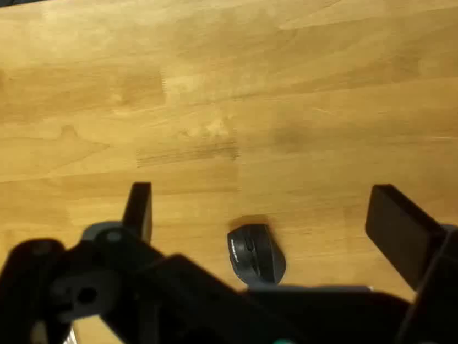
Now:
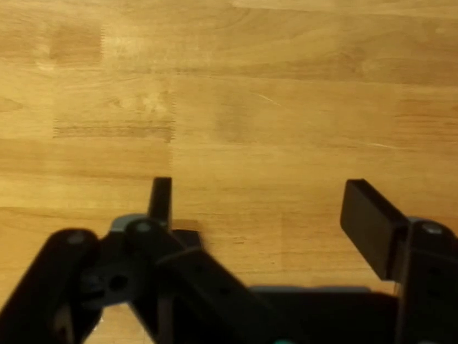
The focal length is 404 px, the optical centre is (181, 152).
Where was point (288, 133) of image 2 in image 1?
[345, 138]
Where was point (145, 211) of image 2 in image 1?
[221, 216]
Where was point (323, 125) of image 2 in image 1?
[380, 127]
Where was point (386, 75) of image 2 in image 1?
[445, 70]
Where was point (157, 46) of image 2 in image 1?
[212, 79]
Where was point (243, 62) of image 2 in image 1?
[294, 81]
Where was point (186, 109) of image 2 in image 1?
[246, 130]
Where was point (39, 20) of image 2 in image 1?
[108, 74]
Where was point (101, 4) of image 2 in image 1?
[157, 50]
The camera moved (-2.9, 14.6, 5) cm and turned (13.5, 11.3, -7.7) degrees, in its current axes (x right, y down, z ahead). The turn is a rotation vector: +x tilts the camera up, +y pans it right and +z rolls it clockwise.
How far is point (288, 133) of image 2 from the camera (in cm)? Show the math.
In image 1: (345, 138)
Lens distortion: small
Corrected for the turn = (345, 138) rotated by (-13.5, -11.3, 7.7) degrees = (255, 249)
Parallax in y = 249 − 133 = 116 px
Pixels from centre = 249 − 152 = 97 px
Depth = (focal length × move down − pixels from centre × move ahead) ÷ parallax = (404 × 14.6 − 97 × 5) ÷ 116 = (5898.4 − 485) ÷ 116 = 5413.4 ÷ 116 = 46.7 cm
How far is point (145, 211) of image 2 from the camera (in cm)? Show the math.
In image 1: (221, 216)
Lens distortion: small
Corrected for the turn = (221, 216) rotated by (-13.5, -11.3, 7.7) degrees = (125, 319)
Parallax in y = 319 − 211 = 108 px
Pixels from centre = 319 − 152 = 167 px
Depth = (focal length × move down − pixels from centre × move ahead) ÷ parallax = (404 × 14.6 − 167 × 5) ÷ 108 = (5898.4 − 835) ÷ 108 = 5063.4 ÷ 108 = 46.9 cm
